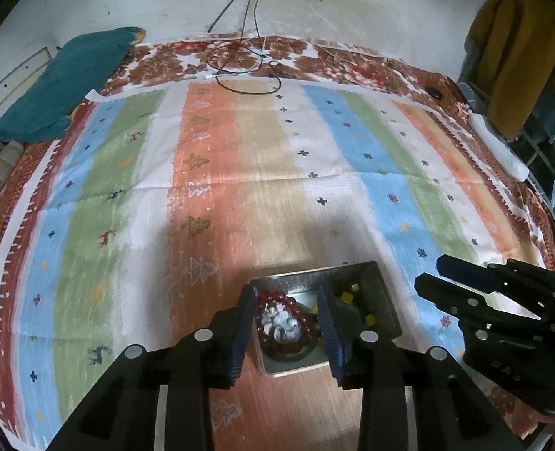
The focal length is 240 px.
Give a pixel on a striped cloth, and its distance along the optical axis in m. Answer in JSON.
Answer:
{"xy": [243, 180], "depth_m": 0.363}

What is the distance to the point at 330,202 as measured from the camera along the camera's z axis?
1.184ft

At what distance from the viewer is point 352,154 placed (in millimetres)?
442

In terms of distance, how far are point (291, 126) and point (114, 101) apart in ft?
1.69

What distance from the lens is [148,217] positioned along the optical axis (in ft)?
0.98

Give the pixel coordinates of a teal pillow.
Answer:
(62, 84)

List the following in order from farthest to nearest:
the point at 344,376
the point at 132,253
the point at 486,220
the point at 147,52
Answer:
1. the point at 147,52
2. the point at 486,220
3. the point at 132,253
4. the point at 344,376

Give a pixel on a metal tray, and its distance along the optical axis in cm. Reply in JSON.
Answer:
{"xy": [301, 279], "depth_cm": 23.7}

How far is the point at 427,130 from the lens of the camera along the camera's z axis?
614 millimetres

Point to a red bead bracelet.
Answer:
(301,319)

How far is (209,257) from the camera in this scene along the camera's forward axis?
0.916 feet

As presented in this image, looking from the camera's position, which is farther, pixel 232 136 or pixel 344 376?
pixel 232 136

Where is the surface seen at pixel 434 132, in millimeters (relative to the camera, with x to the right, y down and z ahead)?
(516, -316, 618)

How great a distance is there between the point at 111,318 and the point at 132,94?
23.69 inches

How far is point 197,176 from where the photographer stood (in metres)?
0.35

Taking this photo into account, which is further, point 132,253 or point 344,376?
point 132,253

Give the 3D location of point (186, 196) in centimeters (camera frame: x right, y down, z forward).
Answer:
(-13.3, -4.4, 32.9)

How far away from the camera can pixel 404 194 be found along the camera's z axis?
40.2 cm

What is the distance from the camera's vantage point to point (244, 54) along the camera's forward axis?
674 millimetres

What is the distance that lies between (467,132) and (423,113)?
28.9 centimetres

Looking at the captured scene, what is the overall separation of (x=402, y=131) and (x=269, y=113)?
374 mm
